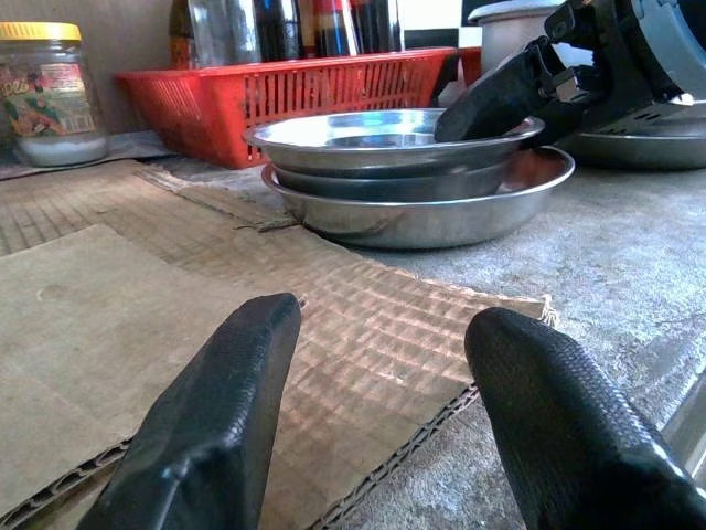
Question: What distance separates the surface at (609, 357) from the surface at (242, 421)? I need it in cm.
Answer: 11.9 cm

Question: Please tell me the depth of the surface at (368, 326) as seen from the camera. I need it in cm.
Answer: 14.5 cm

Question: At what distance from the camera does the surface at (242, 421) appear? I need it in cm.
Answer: 6.1 cm

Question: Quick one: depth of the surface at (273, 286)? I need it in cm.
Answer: 17.4 cm

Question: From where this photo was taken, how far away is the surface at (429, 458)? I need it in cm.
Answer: 10.2 cm

